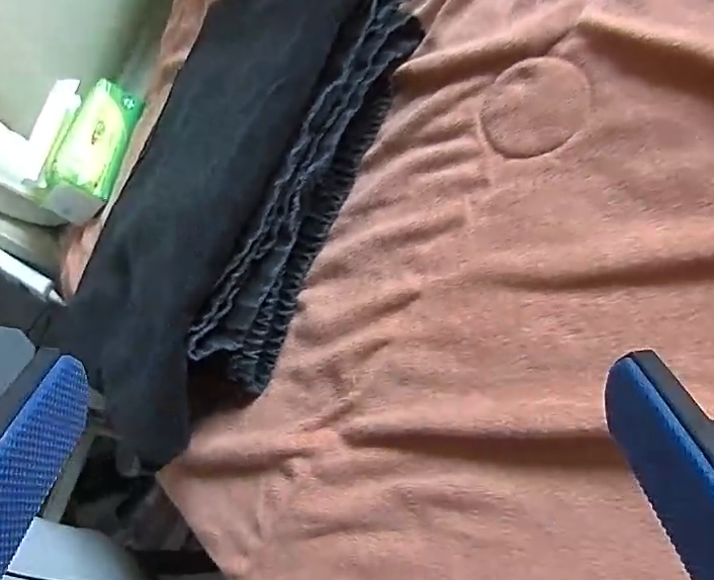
Question: Looking at this photo, what's the depth of the spot at pixel (470, 149)?
Answer: 22 centimeters

Question: Looking at this photo, what's the depth of the spot at pixel (668, 510)?
Answer: 9 centimeters

Question: Looking at this photo, what's the depth of the spot at pixel (92, 32)?
Answer: 72 centimeters

Question: Looking at this photo, what's the depth of the spot at pixel (613, 4)?
Answer: 19 centimeters

Question: Looking at this photo, what's the depth of the spot at pixel (8, 35)?
Answer: 68 centimeters

Question: Looking at this photo, what's the depth of the spot at pixel (81, 172)?
Answer: 48 centimeters

Question: What is the direct line distance between the spot at pixel (613, 4) and the spot at pixel (668, 510)?
Answer: 17 centimeters

Question: Is the camera more than 8 centimeters away from the spot at pixel (599, 117)?
Answer: yes

